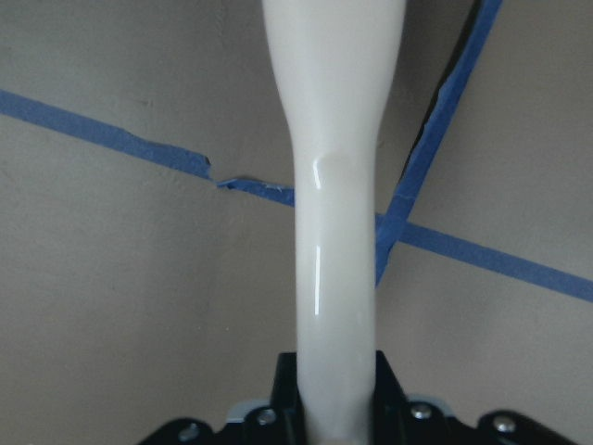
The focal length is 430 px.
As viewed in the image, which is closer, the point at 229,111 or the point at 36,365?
the point at 229,111

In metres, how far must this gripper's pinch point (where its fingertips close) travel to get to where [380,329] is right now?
0.056

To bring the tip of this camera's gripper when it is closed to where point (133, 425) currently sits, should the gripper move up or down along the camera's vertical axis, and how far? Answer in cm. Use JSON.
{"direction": "down", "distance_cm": 5.5}

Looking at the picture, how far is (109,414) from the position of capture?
0.238 meters

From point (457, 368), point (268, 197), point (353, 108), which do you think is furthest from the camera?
point (457, 368)

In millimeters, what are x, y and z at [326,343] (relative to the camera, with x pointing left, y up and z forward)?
(-8, -33, 120)

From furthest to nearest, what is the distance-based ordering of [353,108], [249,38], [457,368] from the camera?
[457,368] > [249,38] > [353,108]

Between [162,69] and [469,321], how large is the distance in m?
0.176

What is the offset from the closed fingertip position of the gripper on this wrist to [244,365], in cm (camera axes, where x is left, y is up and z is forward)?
(4.0, -1.5, 6.1)

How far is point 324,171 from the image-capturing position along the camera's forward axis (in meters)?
0.118

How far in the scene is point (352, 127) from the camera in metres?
0.116

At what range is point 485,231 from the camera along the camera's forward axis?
188mm

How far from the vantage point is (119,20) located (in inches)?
6.51

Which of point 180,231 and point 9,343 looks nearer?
point 180,231

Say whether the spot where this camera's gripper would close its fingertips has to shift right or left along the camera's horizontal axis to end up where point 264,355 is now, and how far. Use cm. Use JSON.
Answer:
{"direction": "left", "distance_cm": 2.9}

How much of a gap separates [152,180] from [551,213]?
17.3 centimetres

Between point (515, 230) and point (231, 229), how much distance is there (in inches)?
4.92

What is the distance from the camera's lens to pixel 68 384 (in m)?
0.232

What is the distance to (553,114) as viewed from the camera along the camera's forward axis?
0.169 meters

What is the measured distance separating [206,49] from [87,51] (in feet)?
0.156

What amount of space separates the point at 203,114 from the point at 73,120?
5.5cm

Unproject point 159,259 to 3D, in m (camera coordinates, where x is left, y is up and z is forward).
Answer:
(0.065, -0.016, 0.201)

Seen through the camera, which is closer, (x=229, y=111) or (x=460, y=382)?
(x=229, y=111)

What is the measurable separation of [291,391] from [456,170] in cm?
11.1

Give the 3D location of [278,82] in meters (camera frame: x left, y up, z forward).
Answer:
(0.006, 0.041, 0.125)

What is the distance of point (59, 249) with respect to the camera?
0.664 feet

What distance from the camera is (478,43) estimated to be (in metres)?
0.159
